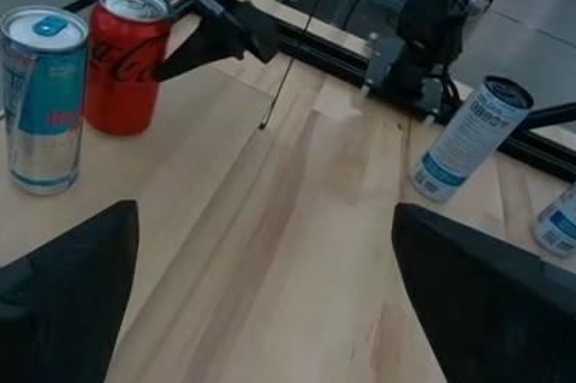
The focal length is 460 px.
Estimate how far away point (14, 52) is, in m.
0.275
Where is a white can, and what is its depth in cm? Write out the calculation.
Position in the image: (493, 113)
Edge pixels: (419, 191), (517, 85)
Apparent size = sqrt((517 - 419)^2 + (191 - 85)^2) = 144 px
Real size ≈ 16.2 cm
Depth = focal length * real size / apparent size = 460 * 16.2 / 144 = 51.8 cm
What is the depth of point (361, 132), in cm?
64.1
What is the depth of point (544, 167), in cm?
69.2
